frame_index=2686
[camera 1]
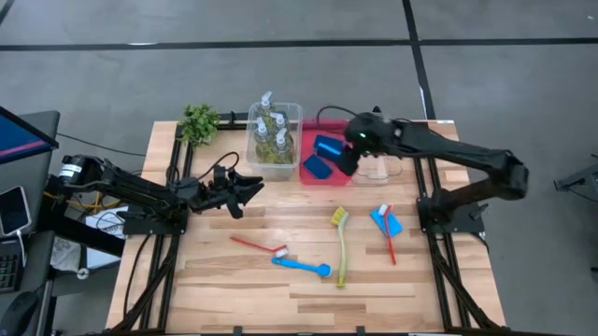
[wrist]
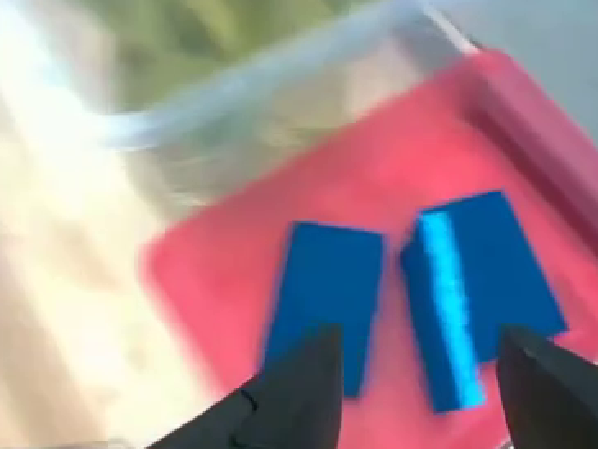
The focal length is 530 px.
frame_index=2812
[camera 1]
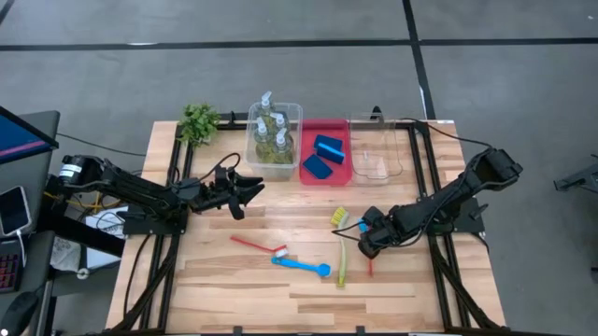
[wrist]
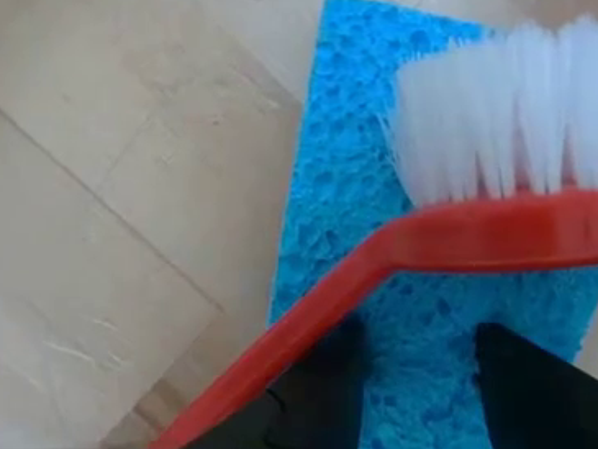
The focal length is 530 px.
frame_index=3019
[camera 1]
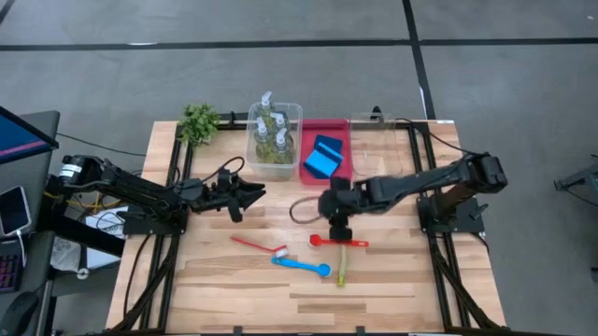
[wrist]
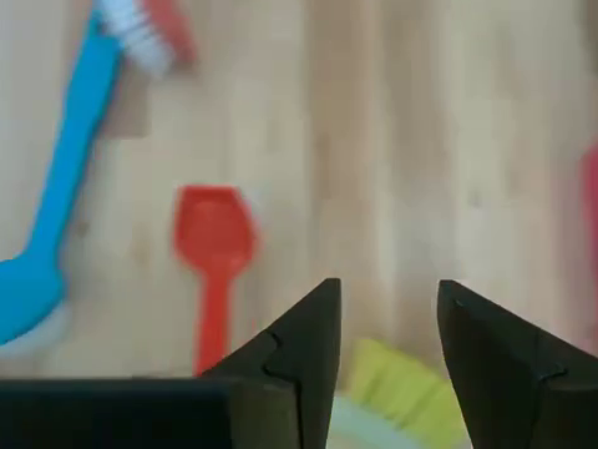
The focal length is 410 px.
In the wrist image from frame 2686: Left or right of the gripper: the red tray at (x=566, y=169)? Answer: right
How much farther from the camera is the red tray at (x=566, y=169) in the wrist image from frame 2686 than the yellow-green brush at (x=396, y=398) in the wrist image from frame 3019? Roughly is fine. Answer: 14cm
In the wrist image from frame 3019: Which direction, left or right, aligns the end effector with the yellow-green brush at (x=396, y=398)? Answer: right
